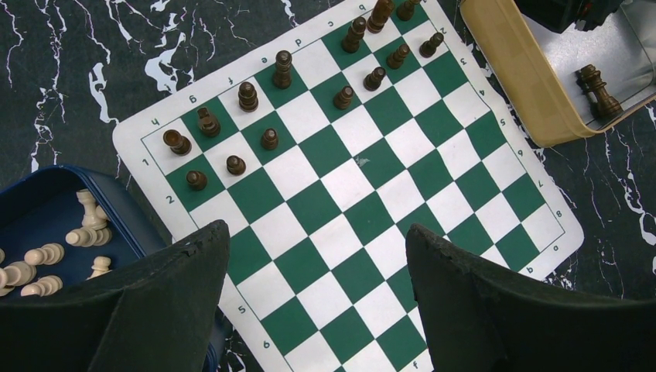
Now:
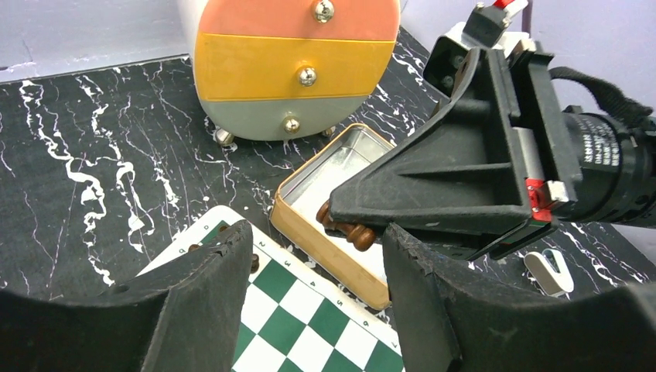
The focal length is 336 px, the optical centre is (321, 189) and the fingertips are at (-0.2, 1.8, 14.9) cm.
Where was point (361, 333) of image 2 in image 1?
[512, 160]
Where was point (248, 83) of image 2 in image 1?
out of view
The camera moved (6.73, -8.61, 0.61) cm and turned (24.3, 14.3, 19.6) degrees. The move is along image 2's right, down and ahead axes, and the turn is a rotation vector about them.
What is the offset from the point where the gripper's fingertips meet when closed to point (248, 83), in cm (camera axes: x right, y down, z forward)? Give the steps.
Same point in image 1: out of view, so can't triangulate
Estimated depth ≈ 35.9 cm
Right of the camera = (x - centre x) · depth / focal length = (248 - 321) · 35.9 / 336 = -7.8 cm
Down from the camera = (y - centre y) · depth / focal length = (83 - 189) · 35.9 / 336 = -11.3 cm
Offset = (right, down, depth) - fingertips = (-7.8, -11.3, 35.9) - (-0.2, 1.8, 14.9) = (-7.6, -13.1, 21.0) cm
If I closed now, would that point be between the fingertips? no
